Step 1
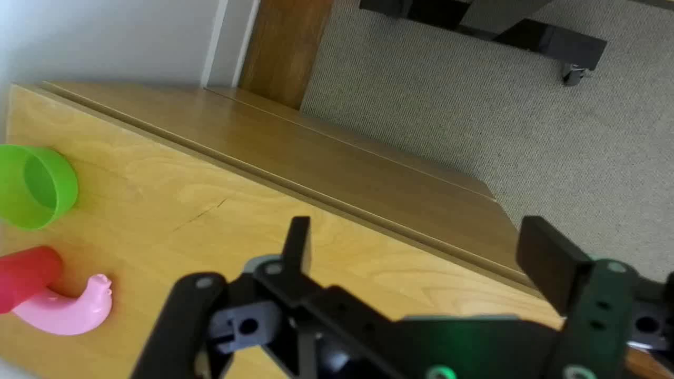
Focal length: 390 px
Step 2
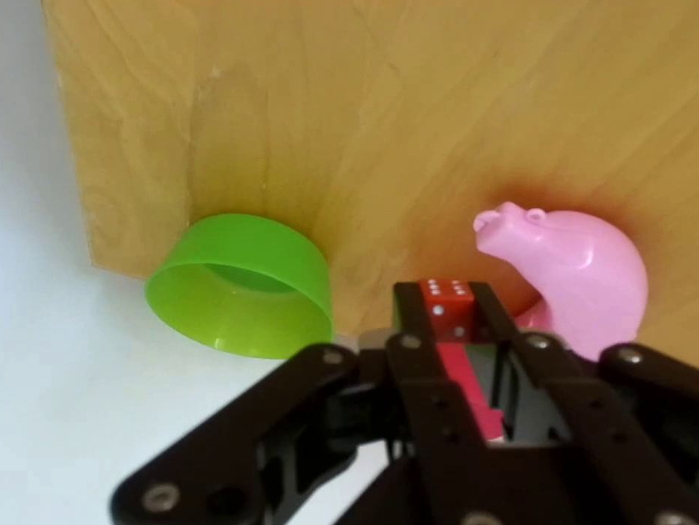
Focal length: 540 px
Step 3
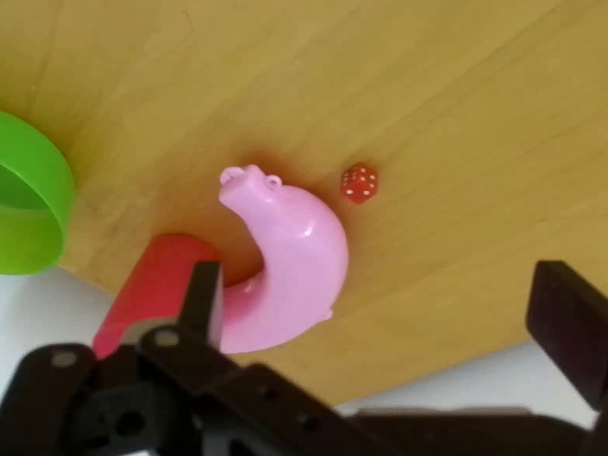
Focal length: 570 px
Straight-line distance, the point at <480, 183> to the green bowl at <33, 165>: 0.25 m.
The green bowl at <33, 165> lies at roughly 0.31 m from the camera.
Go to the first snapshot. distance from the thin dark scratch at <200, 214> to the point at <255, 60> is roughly 0.84 m
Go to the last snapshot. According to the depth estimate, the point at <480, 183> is 0.33 m from the camera.
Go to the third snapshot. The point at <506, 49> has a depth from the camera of 0.27 m.
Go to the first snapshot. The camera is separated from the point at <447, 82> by 1.14 m.
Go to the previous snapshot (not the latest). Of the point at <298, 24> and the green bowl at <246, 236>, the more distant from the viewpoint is the green bowl at <246, 236>.
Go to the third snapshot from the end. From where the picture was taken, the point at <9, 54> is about 0.54 m away.
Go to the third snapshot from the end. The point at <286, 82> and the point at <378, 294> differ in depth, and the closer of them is the point at <378, 294>.
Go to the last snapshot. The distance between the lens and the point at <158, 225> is 0.40 m.
